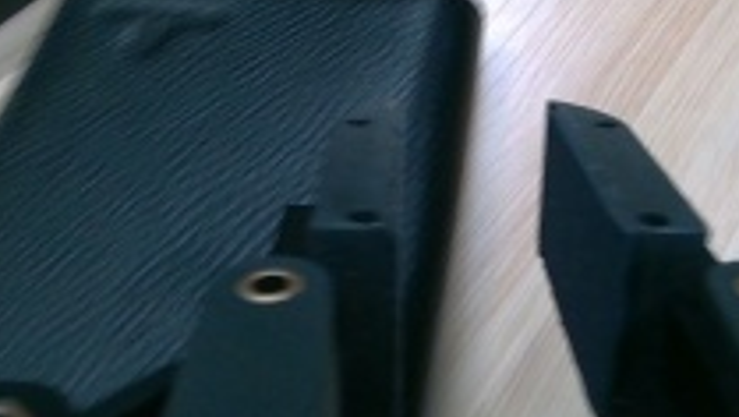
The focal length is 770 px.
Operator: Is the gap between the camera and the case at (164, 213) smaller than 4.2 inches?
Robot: No
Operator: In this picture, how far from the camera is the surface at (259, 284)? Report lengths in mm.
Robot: ~75 millimetres
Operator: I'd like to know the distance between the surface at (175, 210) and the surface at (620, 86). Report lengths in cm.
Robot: ~10 centimetres
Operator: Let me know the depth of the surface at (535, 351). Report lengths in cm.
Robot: ~14 centimetres
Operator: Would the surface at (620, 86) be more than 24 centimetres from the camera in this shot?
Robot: No
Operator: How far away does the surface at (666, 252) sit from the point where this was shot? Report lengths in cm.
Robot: ~8 centimetres
